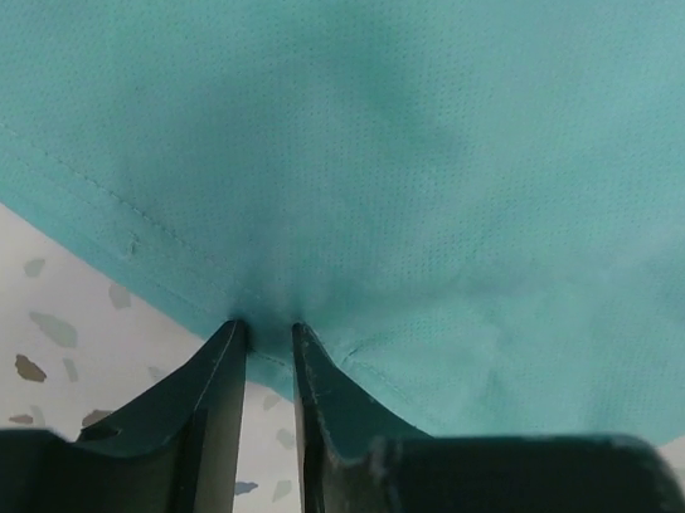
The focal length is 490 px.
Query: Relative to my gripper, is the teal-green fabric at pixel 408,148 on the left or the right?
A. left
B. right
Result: B
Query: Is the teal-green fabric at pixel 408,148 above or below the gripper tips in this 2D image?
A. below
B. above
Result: B
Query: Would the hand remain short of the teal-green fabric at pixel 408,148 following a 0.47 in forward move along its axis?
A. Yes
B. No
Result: A
